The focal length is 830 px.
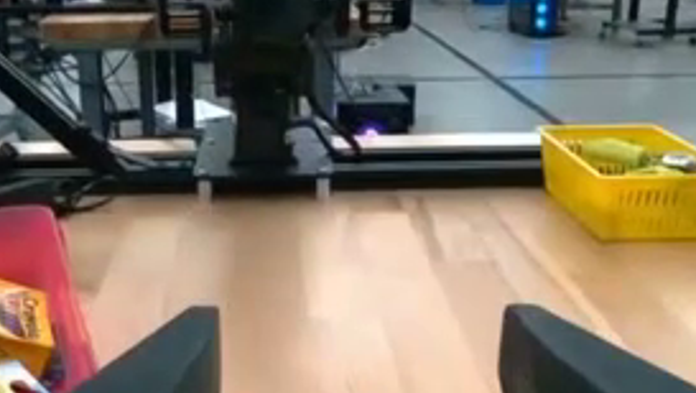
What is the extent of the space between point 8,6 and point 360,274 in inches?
68.55

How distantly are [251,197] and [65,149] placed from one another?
0.186 meters

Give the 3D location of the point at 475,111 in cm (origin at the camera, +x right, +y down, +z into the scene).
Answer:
(57.8, -39.1, 385.6)

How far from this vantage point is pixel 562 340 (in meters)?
0.094

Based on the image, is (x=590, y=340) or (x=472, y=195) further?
(x=472, y=195)

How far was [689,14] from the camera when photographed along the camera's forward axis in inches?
220.94

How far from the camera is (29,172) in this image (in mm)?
748

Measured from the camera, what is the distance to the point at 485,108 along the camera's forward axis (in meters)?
3.909

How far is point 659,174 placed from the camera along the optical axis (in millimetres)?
641

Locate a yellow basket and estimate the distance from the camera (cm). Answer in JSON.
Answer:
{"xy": [641, 174], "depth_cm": 64.0}

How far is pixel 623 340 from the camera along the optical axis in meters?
0.507

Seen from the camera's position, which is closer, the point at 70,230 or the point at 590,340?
the point at 590,340

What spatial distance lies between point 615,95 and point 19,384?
4.189m

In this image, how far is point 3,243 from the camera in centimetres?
51.5

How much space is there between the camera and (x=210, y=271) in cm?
59.1

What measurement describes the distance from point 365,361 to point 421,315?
7.1 cm

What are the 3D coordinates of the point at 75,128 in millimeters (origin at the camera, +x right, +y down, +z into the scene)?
(-245, -61, 729)

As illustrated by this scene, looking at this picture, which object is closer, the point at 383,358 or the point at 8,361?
the point at 8,361
